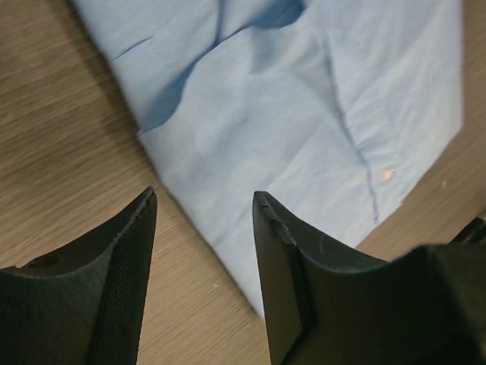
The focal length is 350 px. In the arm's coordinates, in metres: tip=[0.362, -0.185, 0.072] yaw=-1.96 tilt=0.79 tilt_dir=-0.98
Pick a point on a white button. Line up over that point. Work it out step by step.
White button: pixel (389, 173)
Spot straight below the gripper: (173, 174)
Error right in the picture ≈ 0.164 m
Error up in the picture ≈ -0.021 m
Picture right, in the arm's axes = (cos(yaw), sin(yaw)) = (cos(-1.96), sin(-1.96)) = (-0.379, -0.925)
Picture up, in the arm's axes = (-sin(yaw), cos(yaw)) = (0.925, -0.379)
Move = error right * picture right + error up * picture up = 0.164 * (-0.379, -0.925) + (-0.021) * (0.925, -0.379) = (-0.082, -0.144) m
New position = tip + move = (0.362, -0.185) + (-0.082, -0.144) = (0.280, -0.329) m
Distance to move = sqrt((-0.082)^2 + (-0.144)^2) = 0.166 m
Lined up to begin with (within 0.02 m)? 0.166 >= 0.02, so no
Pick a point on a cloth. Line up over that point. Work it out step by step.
Cloth: pixel (288, 67)
Spot straight below the gripper: (173, 174)
Error right in the picture ≈ 0.068 m
Error up in the picture ≈ 0.054 m
Picture right, in the arm's axes = (cos(yaw), sin(yaw)) = (cos(-1.96), sin(-1.96)) = (-0.379, -0.925)
Picture up, in the arm's axes = (-sin(yaw), cos(yaw)) = (0.925, -0.379)
Move = error right * picture right + error up * picture up = 0.068 * (-0.379, -0.925) + 0.054 * (0.925, -0.379) = (0.024, -0.083) m
New position = tip + move = (0.362, -0.185) + (0.024, -0.083) = (0.386, -0.268) m
Distance to move = sqrt(0.024^2 + (-0.083)^2) = 0.086 m
Lined up to begin with (within 0.02 m)? 0.086 >= 0.02, so no
